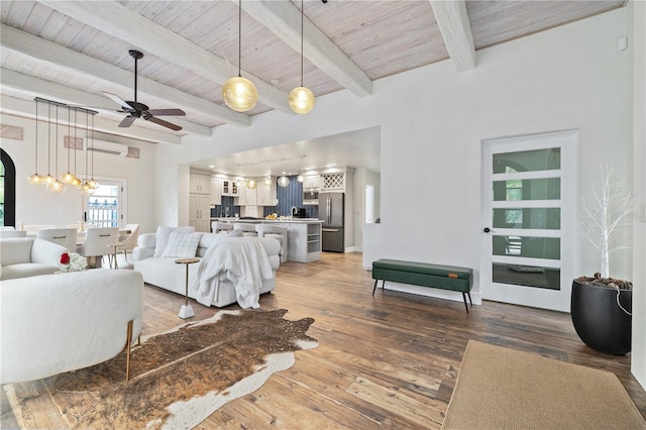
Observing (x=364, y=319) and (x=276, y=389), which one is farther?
(x=364, y=319)

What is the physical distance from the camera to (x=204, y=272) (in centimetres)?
353

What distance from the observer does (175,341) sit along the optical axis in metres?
2.54

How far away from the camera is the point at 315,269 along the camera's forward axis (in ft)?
19.9

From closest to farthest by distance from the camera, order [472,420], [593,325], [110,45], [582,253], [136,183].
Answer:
[472,420], [593,325], [582,253], [110,45], [136,183]

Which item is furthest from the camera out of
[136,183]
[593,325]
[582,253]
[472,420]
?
[136,183]

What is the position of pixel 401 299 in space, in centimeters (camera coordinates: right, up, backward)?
(110, -119, -391)

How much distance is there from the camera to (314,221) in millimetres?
7383

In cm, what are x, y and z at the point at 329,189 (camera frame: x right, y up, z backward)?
(21, 83, -891)

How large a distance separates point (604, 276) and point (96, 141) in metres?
10.1

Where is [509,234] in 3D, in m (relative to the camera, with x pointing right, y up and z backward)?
(2.47, -0.26, -3.69)

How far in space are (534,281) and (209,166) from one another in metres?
8.14

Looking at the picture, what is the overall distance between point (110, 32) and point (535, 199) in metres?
5.32

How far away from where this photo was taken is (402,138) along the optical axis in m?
4.30

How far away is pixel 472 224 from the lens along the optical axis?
375 cm

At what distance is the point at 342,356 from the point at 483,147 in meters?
3.31

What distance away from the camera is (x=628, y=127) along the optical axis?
2902mm

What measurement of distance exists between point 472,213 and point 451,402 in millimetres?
2631

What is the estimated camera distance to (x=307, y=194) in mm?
9586

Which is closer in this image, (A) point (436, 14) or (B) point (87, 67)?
(A) point (436, 14)

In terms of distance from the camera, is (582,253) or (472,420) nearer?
(472,420)

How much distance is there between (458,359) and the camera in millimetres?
2273

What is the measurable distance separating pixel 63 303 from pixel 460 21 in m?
4.01
